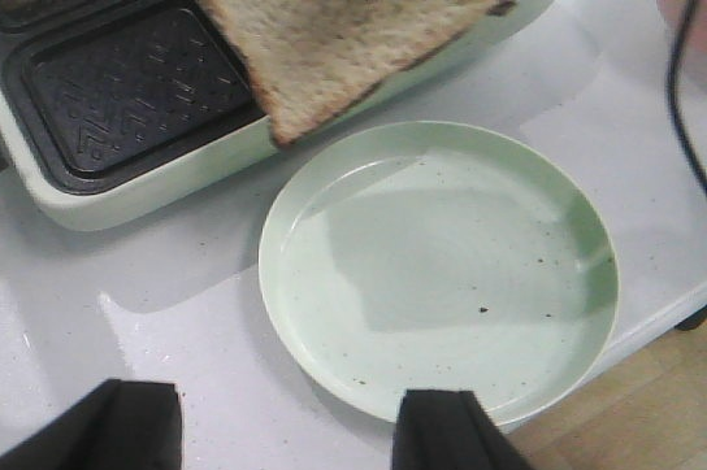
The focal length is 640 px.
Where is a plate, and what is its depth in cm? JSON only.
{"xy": [434, 259], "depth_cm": 35.3}
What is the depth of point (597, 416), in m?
1.109
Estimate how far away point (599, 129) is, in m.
0.395
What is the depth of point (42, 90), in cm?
35.8
